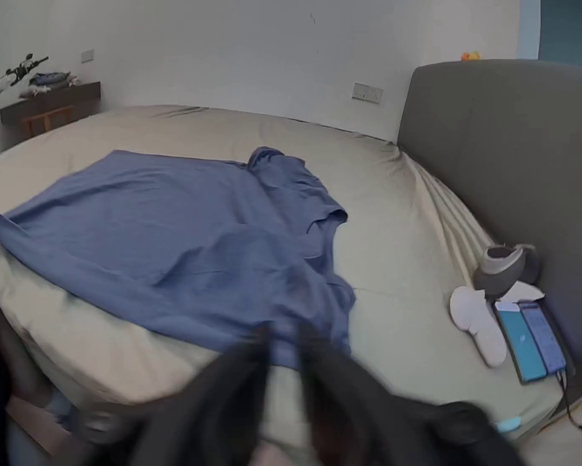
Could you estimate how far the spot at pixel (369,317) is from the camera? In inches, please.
Approx. 10.6 in.
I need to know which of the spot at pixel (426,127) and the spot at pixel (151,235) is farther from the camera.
The spot at pixel (426,127).
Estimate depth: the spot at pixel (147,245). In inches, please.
Approx. 11.9 in.
